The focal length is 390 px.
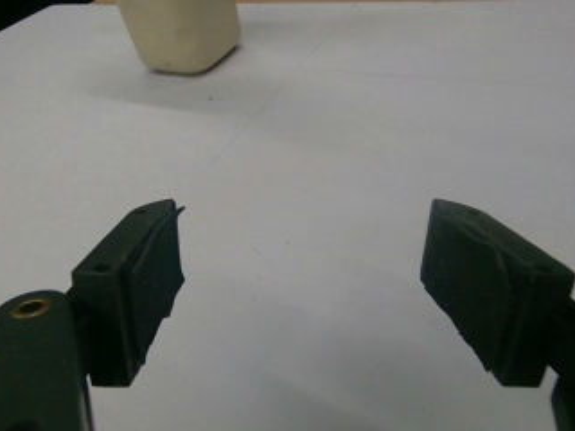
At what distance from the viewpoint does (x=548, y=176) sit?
7.97 inches

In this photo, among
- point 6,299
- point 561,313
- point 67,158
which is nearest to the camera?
point 561,313

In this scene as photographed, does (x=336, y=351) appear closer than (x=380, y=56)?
Yes

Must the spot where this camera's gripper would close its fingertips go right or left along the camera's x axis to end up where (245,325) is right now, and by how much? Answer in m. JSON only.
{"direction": "left", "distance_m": 0.022}

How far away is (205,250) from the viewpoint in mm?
199

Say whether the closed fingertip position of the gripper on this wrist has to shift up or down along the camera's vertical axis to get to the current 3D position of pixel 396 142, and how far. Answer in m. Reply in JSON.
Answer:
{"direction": "up", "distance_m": 0.050}

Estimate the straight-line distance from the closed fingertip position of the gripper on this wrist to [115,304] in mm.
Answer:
57

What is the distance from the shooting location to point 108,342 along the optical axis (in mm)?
70

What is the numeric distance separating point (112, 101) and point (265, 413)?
29.6 cm

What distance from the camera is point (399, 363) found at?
0.148m

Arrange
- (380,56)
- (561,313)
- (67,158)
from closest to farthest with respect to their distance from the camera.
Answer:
(561,313) < (67,158) < (380,56)

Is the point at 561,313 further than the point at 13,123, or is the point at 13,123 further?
the point at 13,123

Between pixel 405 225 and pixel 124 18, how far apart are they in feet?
0.961

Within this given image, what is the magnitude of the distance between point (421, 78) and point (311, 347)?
0.713 ft

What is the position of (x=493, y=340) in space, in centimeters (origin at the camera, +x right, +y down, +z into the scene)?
(4.0, 2.4, 7.7)

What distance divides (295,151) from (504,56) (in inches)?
6.96

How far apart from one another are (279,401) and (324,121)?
18.1cm

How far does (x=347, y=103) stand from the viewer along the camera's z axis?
0.277 meters

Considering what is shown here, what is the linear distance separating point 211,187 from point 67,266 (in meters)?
0.090

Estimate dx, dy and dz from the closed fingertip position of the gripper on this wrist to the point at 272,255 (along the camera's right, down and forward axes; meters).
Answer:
(-0.012, 0.013, 0.078)

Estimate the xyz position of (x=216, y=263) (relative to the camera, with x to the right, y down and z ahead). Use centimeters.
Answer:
(-3.5, 2.4, 19.2)

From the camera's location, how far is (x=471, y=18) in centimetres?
34.2

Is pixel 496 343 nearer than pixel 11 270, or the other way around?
pixel 496 343

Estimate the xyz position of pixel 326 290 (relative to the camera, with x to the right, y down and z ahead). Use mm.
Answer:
(17, 33, 174)

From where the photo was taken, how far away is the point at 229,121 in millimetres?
282

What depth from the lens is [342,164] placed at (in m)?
0.231

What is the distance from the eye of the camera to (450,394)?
5.45 inches
